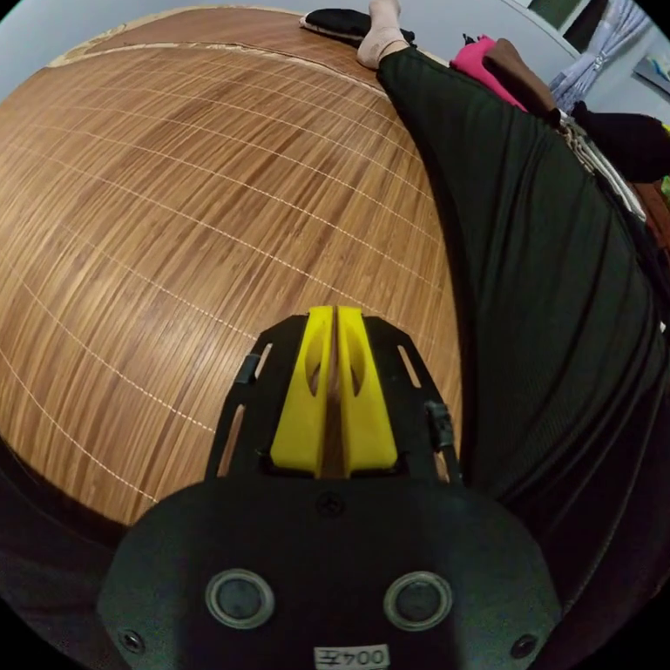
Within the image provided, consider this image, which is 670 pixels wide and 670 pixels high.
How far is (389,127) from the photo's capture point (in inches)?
15.67

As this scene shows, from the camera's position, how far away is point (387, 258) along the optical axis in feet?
1.041

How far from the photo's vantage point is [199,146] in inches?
10.69

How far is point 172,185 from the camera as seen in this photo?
0.250 m

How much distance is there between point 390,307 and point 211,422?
244mm

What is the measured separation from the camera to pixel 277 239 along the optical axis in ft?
0.904

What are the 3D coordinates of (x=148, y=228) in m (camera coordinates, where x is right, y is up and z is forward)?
(-0.232, 0.126, 0.232)

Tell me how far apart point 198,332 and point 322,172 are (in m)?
0.286

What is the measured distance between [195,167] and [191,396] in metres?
0.308

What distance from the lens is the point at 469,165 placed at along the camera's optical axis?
1.003 ft

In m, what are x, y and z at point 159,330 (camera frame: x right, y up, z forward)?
(-0.184, 0.001, 0.218)

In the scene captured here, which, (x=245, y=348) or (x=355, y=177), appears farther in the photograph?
(x=355, y=177)

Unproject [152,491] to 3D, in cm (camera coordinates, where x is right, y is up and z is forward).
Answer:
(-18.5, -16.7, 18.1)

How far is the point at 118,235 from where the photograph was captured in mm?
218

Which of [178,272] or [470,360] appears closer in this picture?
[178,272]

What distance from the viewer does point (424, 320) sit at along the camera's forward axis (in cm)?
31.9

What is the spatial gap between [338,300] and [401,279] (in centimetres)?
9.9

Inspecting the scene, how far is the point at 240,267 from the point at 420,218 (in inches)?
11.46

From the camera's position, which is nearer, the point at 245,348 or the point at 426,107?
the point at 245,348

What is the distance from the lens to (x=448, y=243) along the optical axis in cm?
36.7

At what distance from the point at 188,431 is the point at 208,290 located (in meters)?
0.149
